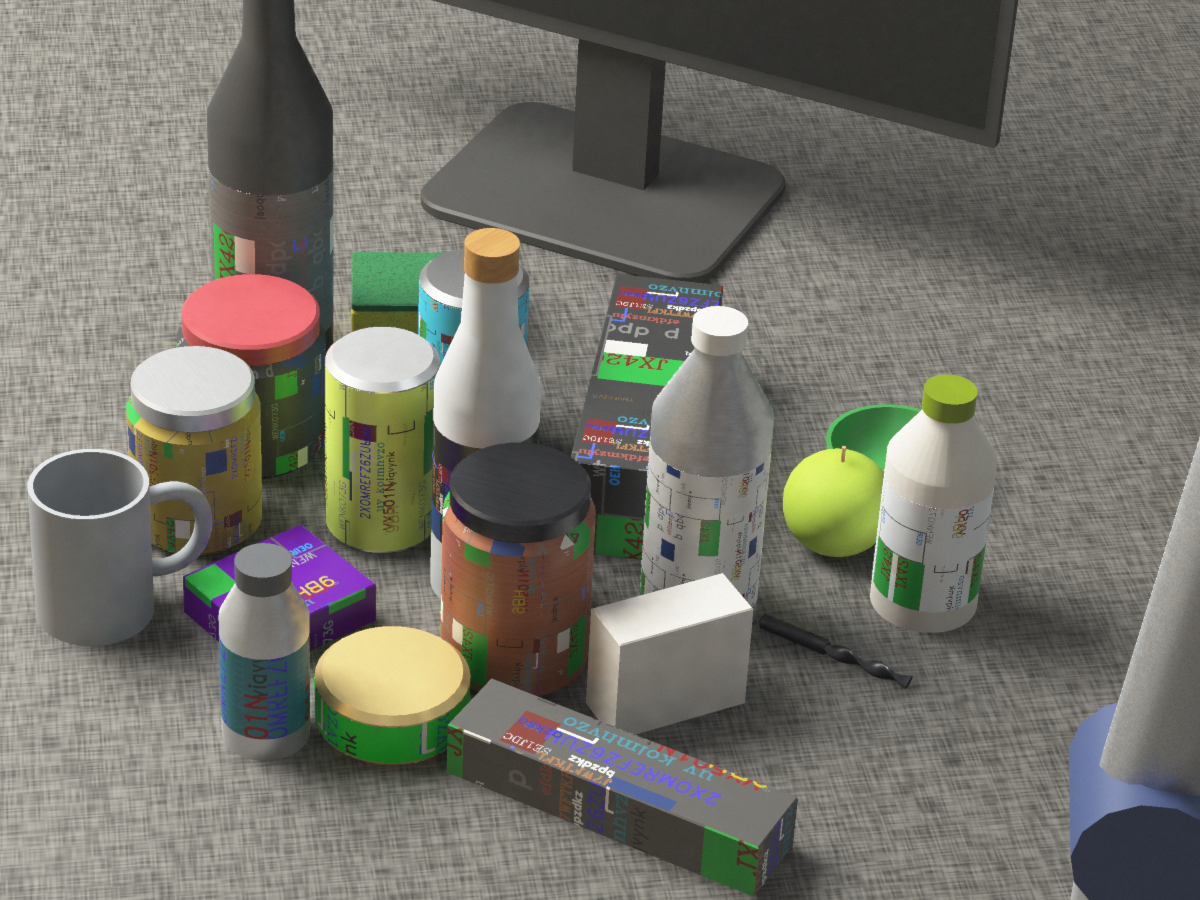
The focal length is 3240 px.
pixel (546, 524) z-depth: 6 feet
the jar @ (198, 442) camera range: 6 feet
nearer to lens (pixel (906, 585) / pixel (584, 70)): Pixel (906, 585)
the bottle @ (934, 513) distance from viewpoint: 6 feet
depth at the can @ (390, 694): 6 feet
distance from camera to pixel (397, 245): 7 feet
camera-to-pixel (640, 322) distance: 7 feet
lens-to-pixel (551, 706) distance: 6 feet
